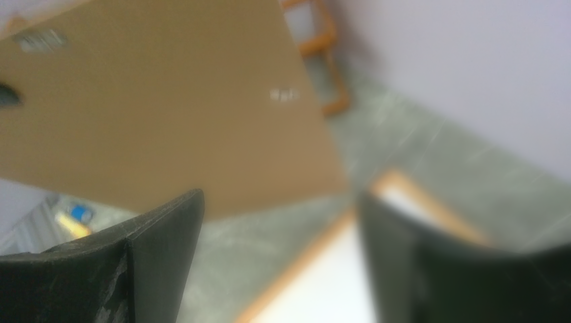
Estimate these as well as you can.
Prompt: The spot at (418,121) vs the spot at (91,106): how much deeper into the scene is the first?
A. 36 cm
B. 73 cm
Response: A

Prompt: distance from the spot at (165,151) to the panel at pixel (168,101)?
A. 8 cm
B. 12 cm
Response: A

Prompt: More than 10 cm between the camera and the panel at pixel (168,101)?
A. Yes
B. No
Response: A

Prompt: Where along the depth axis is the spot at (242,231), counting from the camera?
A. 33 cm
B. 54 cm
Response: B

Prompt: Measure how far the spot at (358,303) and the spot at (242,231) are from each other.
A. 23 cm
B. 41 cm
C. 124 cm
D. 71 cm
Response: A

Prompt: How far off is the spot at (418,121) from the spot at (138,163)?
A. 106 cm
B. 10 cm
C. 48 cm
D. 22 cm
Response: C

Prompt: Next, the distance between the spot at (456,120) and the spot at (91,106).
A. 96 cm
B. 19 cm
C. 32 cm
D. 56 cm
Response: D

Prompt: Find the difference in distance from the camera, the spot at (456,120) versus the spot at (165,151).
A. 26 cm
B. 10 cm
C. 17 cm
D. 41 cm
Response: A

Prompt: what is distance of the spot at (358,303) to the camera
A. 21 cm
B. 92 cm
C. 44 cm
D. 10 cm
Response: C

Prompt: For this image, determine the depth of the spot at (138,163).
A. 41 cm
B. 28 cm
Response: B

